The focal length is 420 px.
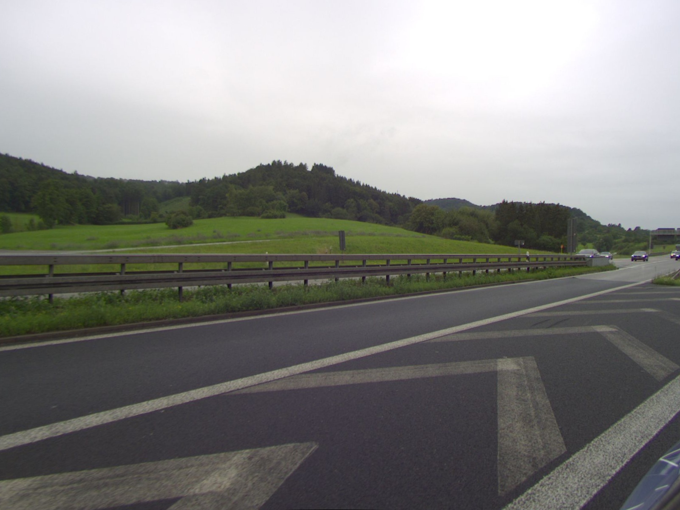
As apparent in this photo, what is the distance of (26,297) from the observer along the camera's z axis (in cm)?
886

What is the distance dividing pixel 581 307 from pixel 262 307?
842 centimetres

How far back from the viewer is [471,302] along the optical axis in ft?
39.1

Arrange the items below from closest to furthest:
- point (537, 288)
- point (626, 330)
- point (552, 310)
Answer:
point (626, 330)
point (552, 310)
point (537, 288)

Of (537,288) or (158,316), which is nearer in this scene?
(158,316)

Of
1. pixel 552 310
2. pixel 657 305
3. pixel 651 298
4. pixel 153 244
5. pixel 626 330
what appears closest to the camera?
pixel 626 330

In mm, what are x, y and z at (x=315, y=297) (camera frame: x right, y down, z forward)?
(-663, 1109, 11567)

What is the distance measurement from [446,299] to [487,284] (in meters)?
6.59

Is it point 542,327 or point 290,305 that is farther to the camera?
point 290,305

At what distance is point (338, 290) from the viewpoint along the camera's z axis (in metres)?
12.3

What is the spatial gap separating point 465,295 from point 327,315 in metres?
6.24

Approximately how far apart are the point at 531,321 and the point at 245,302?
635cm

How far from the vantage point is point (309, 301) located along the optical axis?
37.1 ft

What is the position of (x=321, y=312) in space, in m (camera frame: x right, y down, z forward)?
(-0.43, 1.30, 9.88)

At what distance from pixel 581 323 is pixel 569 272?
19985 mm

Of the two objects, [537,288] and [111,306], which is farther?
[537,288]

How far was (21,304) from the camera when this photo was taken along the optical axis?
26.1 ft

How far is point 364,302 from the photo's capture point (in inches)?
461

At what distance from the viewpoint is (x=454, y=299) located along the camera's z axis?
1240cm

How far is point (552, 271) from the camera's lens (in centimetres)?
2497

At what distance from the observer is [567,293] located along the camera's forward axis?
14.9 meters

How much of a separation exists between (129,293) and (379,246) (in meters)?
34.3

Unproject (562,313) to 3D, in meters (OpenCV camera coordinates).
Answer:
(5.39, 1.36, 10.30)
